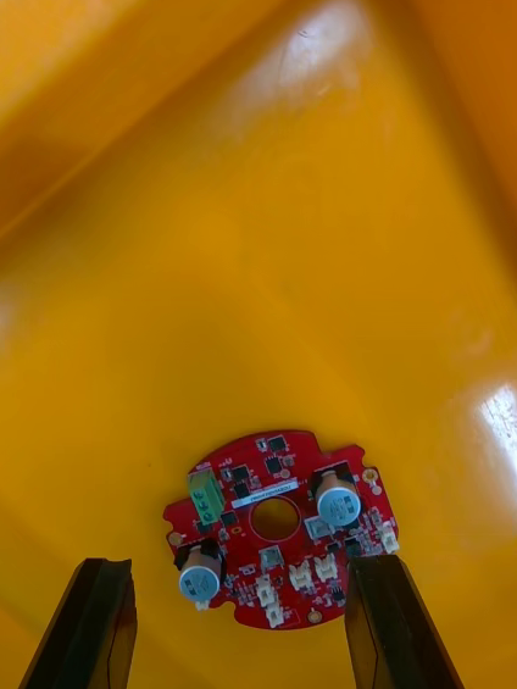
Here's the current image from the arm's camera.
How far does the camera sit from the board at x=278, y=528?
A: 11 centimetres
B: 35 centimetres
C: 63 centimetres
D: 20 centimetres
D: 20 centimetres
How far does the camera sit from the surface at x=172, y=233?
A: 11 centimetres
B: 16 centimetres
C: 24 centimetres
B: 16 centimetres
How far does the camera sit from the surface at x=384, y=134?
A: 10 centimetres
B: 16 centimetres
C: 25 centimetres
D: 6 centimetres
B: 16 centimetres
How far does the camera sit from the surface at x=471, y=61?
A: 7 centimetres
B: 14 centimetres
B: 14 centimetres
